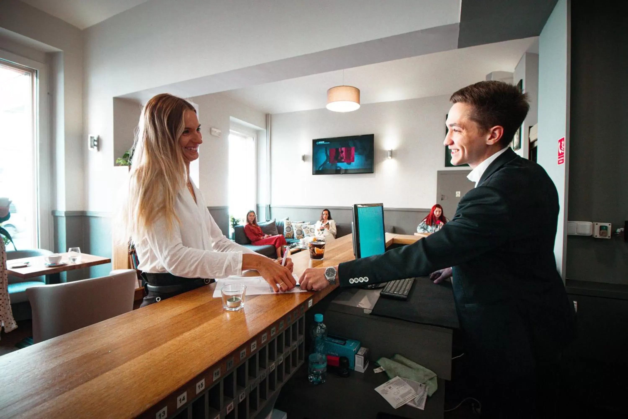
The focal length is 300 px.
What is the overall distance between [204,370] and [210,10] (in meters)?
3.42

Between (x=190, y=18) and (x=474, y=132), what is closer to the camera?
(x=474, y=132)

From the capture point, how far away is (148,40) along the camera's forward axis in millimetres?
3410

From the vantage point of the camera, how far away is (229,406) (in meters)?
0.70

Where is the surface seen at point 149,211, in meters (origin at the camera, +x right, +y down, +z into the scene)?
(-0.53, 0.01, 0.97)

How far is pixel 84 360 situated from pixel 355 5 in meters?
2.77

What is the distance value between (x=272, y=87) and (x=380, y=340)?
5015 millimetres

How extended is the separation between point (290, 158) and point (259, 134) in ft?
3.34

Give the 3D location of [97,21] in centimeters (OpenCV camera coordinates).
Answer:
(-273, -237, 379)

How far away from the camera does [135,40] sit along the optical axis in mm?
3514

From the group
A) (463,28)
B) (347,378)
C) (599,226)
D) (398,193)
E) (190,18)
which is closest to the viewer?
(347,378)

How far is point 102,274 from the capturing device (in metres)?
3.86

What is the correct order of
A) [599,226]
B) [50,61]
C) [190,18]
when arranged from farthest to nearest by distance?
[50,61] → [190,18] → [599,226]

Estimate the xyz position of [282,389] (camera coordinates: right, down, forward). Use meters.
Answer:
(-0.12, 0.68, 1.14)

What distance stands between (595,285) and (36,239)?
5.49 m

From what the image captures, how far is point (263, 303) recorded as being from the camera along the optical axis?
0.98 metres

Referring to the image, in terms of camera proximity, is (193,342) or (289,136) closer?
(193,342)

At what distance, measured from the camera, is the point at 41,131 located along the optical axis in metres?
3.77

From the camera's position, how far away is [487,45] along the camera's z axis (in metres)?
3.78

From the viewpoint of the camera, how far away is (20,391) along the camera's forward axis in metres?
0.53

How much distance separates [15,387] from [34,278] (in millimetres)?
3568

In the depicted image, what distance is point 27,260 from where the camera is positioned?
2656 mm
